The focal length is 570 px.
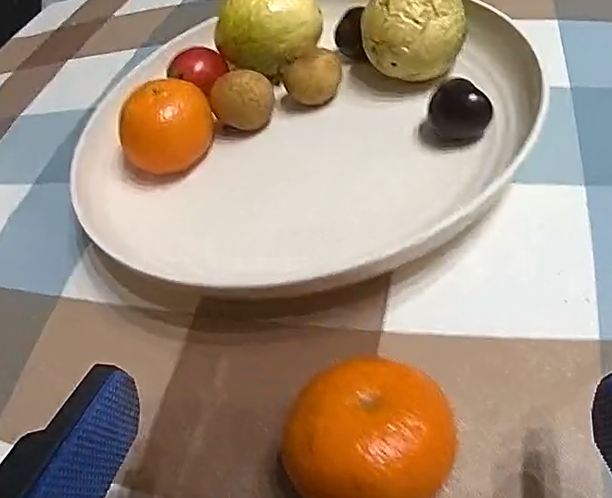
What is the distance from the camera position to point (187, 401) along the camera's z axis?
0.172m

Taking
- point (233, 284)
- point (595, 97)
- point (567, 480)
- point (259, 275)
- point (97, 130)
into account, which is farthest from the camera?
point (97, 130)

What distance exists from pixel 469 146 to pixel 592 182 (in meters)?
0.049

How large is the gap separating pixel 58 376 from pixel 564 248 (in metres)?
0.182

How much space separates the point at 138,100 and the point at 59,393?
120 millimetres

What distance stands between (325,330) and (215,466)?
0.178ft

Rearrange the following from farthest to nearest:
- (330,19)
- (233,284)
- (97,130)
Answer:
(330,19)
(97,130)
(233,284)

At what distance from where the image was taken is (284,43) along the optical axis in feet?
0.812

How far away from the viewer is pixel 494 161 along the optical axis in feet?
0.643

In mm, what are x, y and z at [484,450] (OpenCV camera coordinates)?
(46, 54, 139)

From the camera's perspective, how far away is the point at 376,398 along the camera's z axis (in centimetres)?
12.3

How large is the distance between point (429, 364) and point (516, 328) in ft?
0.092

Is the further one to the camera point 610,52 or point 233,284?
point 610,52

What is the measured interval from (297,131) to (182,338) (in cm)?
10.4

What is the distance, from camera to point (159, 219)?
0.225 metres

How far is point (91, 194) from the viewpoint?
0.720 ft

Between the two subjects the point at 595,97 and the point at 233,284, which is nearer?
the point at 233,284

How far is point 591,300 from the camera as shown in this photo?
158 millimetres

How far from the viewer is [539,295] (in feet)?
0.542

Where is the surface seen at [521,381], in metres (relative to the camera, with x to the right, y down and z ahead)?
(0.060, 0.038, 0.149)

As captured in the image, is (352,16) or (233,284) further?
(352,16)

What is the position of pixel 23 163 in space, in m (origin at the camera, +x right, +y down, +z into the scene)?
(-0.162, -0.046, 0.295)

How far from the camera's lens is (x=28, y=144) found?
30.8 cm
